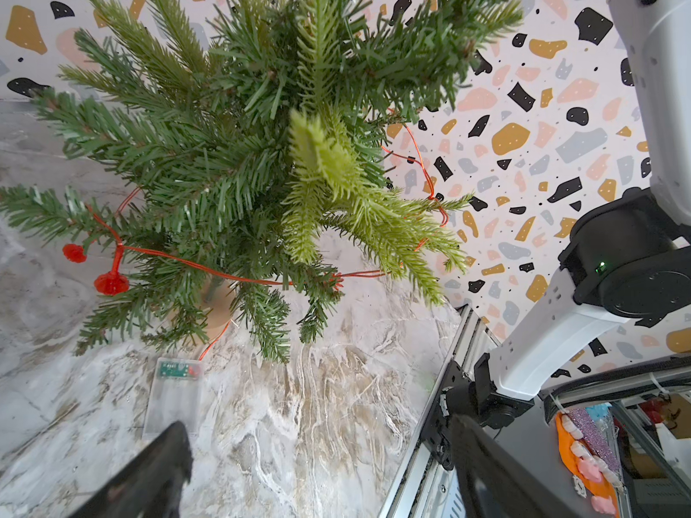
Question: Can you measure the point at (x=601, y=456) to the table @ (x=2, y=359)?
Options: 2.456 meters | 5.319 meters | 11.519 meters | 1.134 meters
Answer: 1.134 meters

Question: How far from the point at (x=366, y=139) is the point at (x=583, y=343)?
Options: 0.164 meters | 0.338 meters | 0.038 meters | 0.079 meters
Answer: 0.338 meters

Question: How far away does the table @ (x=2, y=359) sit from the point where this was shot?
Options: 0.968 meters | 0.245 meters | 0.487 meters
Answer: 0.245 meters

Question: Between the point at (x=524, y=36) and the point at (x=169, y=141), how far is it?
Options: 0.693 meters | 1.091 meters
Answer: 0.693 meters

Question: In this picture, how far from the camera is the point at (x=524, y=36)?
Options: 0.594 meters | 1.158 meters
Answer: 0.594 meters

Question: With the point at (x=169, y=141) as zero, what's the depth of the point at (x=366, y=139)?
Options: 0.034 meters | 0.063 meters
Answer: 0.034 meters

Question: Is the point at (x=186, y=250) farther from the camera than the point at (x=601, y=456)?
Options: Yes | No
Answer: No

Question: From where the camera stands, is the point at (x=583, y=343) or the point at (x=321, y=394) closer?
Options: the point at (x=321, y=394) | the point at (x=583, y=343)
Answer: the point at (x=583, y=343)

